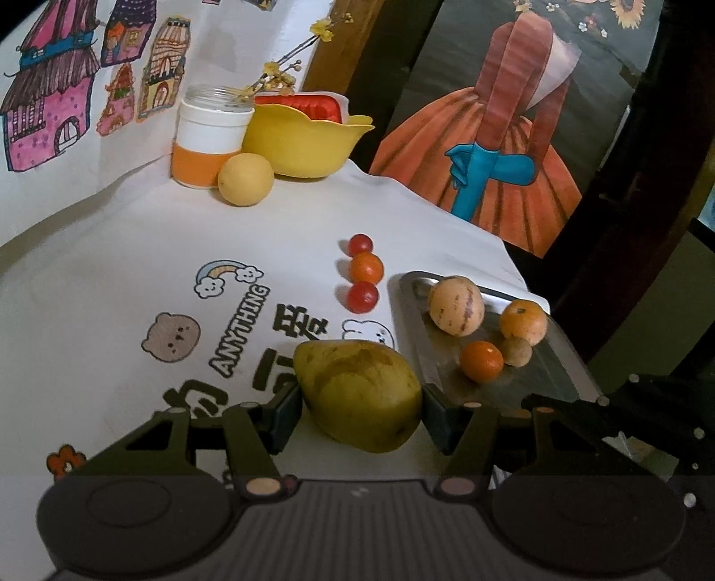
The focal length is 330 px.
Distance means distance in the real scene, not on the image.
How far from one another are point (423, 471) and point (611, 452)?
0.400ft

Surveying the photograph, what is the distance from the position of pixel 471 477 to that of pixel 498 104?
85.7cm

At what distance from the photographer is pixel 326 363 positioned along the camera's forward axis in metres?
0.14

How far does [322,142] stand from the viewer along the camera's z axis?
0.36 meters

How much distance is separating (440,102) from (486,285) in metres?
0.55

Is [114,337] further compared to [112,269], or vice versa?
[112,269]

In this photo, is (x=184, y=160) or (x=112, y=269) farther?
(x=184, y=160)

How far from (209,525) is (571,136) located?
1.00m

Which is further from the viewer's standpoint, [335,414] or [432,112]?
[432,112]

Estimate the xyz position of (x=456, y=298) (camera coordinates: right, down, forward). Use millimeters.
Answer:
(76, -9, 254)

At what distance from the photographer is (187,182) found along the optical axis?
0.31 metres

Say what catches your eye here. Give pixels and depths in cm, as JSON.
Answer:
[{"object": "yellow bowl", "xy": [304, 143], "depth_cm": 35.7}, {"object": "white-and-orange jar", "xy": [210, 139], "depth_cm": 28.0}, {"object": "striped pale melon", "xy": [456, 305], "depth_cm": 25.4}, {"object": "yellow round fruit", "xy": [246, 179], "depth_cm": 29.2}, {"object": "metal tray", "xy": [554, 376], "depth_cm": 27.8}, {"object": "large yellow-green pear", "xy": [360, 393], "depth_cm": 12.8}]

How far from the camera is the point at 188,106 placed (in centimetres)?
25.3

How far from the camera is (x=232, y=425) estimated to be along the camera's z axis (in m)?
0.09

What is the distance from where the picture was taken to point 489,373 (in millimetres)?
224

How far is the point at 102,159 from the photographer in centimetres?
17.7

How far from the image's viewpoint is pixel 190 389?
0.502 ft

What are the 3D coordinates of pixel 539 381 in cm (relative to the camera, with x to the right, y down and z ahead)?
(16.1, 6.4, 26.2)
